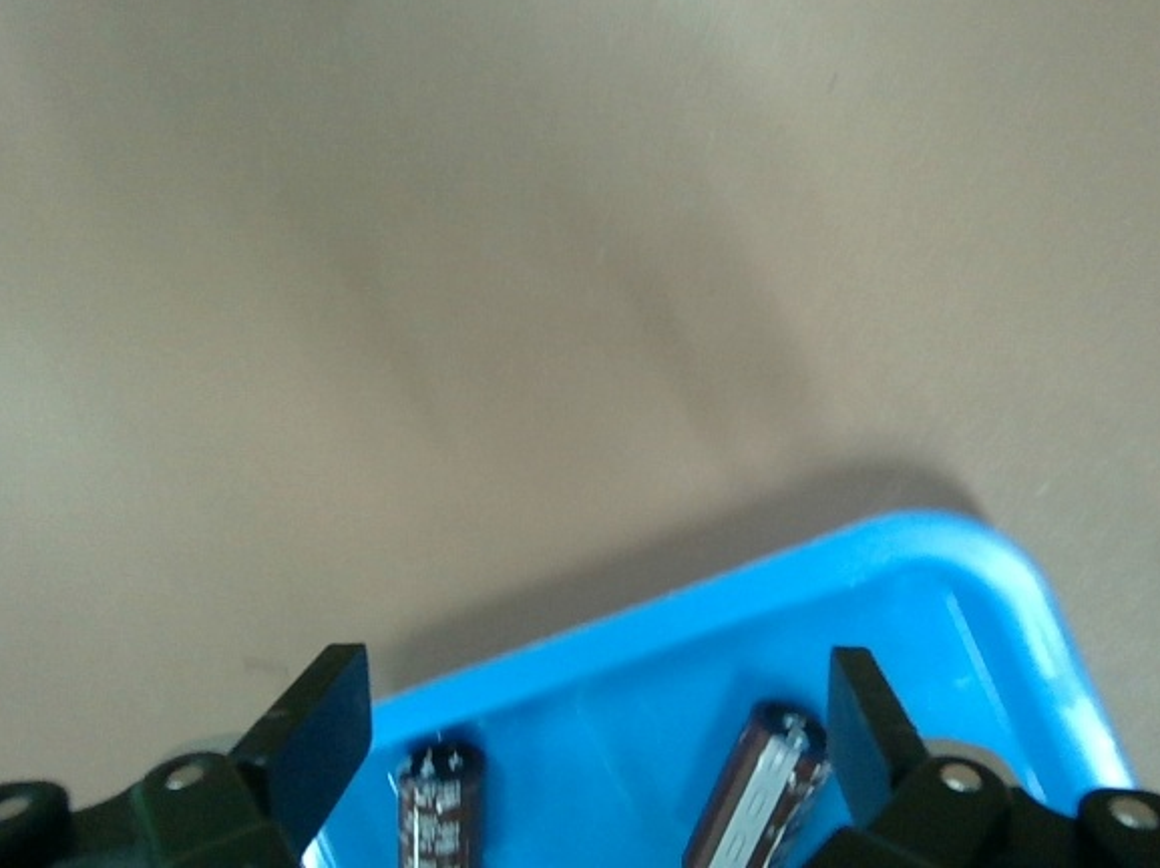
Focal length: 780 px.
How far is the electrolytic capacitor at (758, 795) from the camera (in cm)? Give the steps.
True span ≈ 2.8 cm
Endpoints: (719, 776), (802, 817)
Span in pixels = √((802 − 719)² + (817 − 776)²) = 93 px
Depth = focal length × true span / span in pixels = 780 × 2.8 / 93 = 23.5 cm
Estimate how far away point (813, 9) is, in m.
0.235
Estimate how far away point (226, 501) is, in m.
0.298
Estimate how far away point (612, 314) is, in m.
0.258
